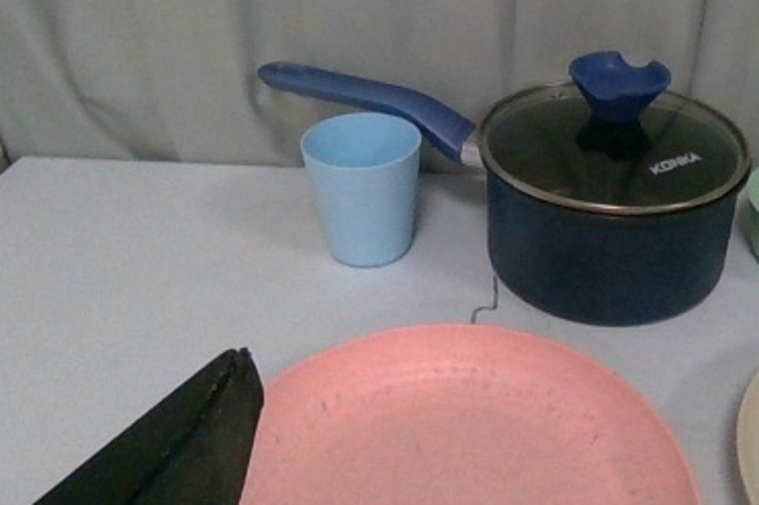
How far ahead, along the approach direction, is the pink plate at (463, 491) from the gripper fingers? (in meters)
0.190m along the approach axis.

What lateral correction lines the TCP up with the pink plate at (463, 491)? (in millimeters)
Around 27mm left.

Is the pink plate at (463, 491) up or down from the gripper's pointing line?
Go down.

